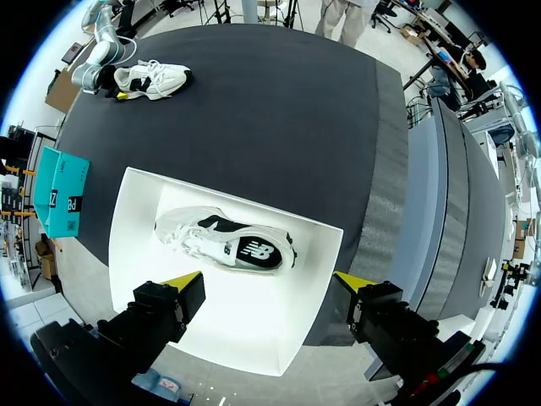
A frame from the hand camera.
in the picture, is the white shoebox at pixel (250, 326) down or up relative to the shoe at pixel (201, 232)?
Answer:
Down.
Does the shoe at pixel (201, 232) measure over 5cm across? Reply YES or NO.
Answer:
YES.
